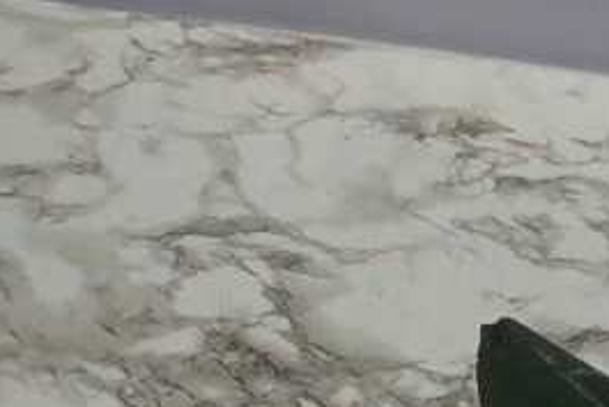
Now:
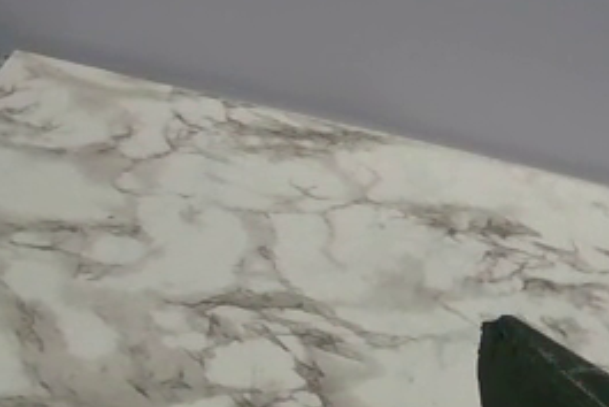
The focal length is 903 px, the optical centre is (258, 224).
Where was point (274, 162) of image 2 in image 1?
[235, 81]
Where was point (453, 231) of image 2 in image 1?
[422, 135]
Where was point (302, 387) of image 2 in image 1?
[270, 311]
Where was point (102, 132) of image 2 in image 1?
[58, 68]
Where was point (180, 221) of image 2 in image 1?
[141, 153]
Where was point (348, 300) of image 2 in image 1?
[314, 217]
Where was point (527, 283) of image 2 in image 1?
[499, 183]
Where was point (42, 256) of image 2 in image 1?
[4, 203]
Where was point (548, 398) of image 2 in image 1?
on the gripper
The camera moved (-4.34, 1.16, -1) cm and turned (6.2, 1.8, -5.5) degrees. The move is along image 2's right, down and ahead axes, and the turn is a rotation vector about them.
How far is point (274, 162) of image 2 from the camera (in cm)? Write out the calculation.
Match in image 1: (235, 81)
Lens distortion: small
With the camera's turn undone = (235, 81) rotated by (-6.2, -1.8, 5.5) degrees = (216, 177)
Parallax in x = 216 − 274 = -58 px
Pixels from centre = 216 − 258 = -42 px
Depth = (focal length × move right − pixels from centre × move ahead) / parallax = (903 × (-4.34) − (-42) × (-1)) / (-58) = (-3919.02 − 42) / (-58) = -3961.02 / (-58) = 68.3 cm
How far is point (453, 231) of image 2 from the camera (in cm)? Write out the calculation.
Match in image 1: (422, 135)
Lens distortion: small
With the camera's turn undone = (422, 135) rotated by (-6.2, -1.8, 5.5) degrees = (395, 248)
Parallax in x = 395 − 453 = -58 px
Pixels from centre = 395 − 258 = 137 px
Depth = (focal length × move right − pixels from centre × move ahead) / parallax = (903 × (-4.34) − 137 × (-1)) / (-58) = (-3919.02 − (-137)) / (-58) = -3782.02 / (-58) = 65.2 cm
